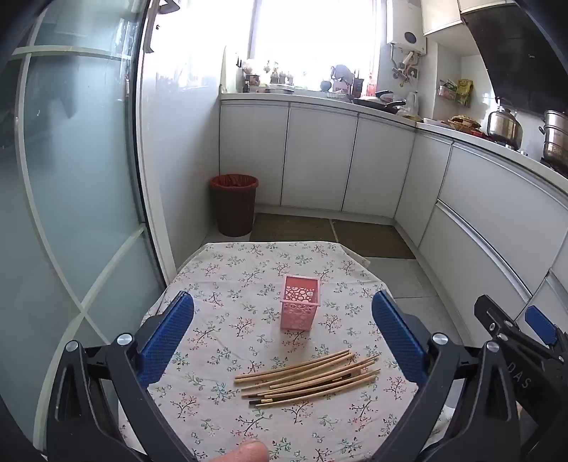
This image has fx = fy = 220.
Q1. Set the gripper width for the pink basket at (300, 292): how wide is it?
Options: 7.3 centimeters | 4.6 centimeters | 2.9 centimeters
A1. 7.3 centimeters

